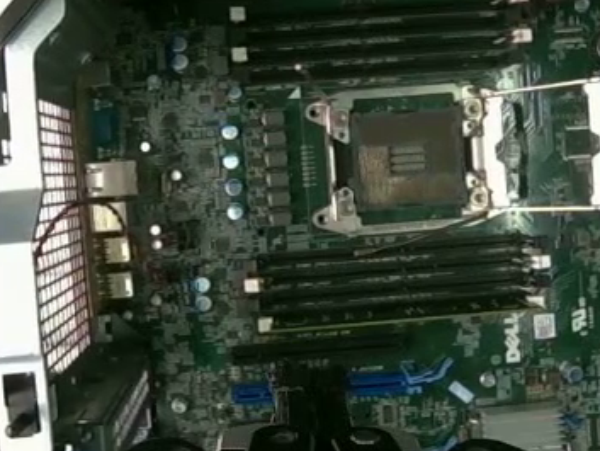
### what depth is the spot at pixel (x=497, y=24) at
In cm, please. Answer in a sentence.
Measured from the camera, the spot at pixel (x=497, y=24) is 34.7 centimetres away.

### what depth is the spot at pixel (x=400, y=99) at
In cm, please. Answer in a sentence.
Measured from the camera, the spot at pixel (x=400, y=99) is 35.2 centimetres away.

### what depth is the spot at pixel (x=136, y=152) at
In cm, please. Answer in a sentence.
Measured from the camera, the spot at pixel (x=136, y=152) is 34.4 centimetres away.

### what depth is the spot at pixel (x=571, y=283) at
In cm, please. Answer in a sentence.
Measured from the camera, the spot at pixel (x=571, y=283) is 36.5 centimetres away.

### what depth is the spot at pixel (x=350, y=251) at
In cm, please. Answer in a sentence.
Measured from the camera, the spot at pixel (x=350, y=251) is 35.4 centimetres away.

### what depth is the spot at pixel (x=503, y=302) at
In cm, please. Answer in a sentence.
Measured from the camera, the spot at pixel (x=503, y=302) is 35.9 centimetres away.

